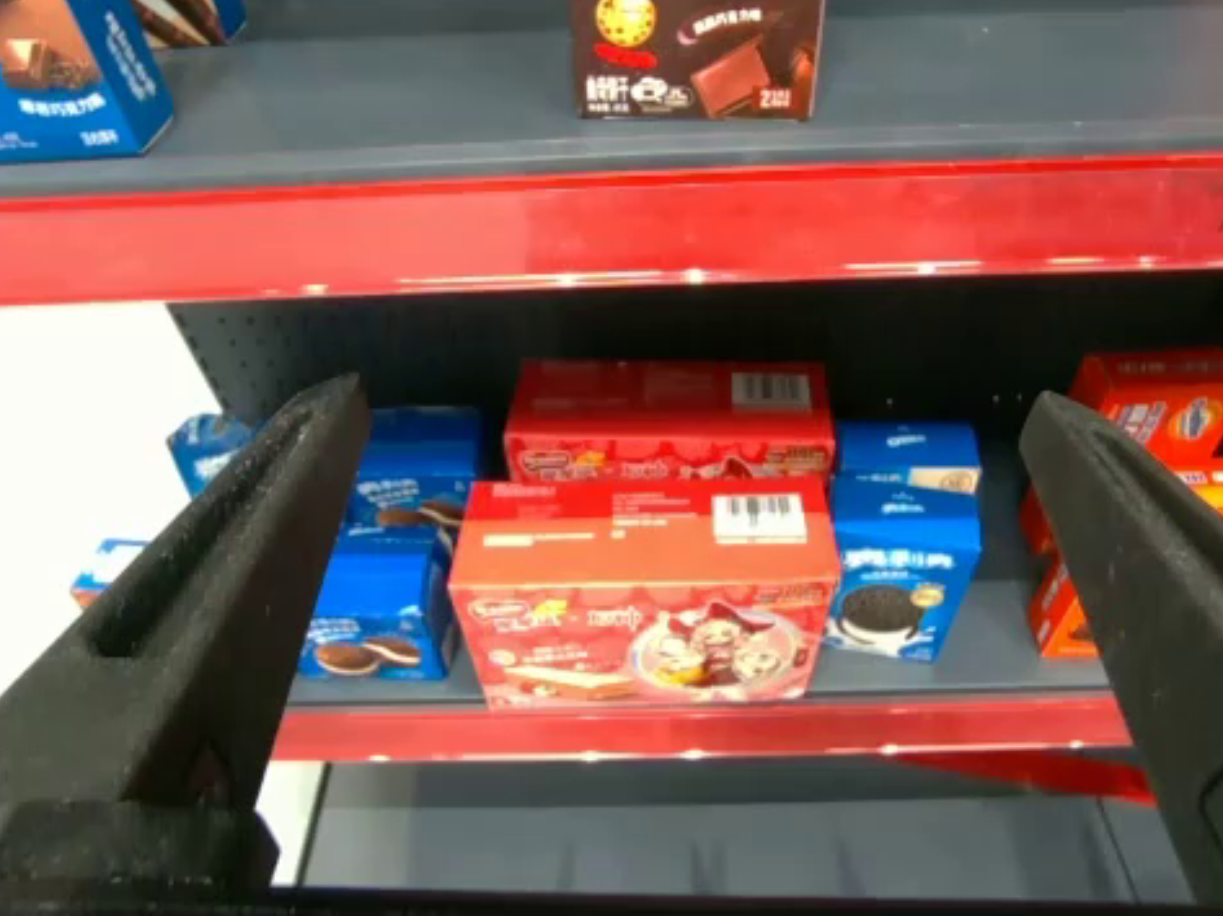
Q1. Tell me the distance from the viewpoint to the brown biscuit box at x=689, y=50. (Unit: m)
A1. 0.301

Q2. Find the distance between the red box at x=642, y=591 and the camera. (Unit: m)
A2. 0.489

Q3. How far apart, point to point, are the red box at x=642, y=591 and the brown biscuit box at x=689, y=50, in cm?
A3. 28.8

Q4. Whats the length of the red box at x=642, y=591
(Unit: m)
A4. 0.219

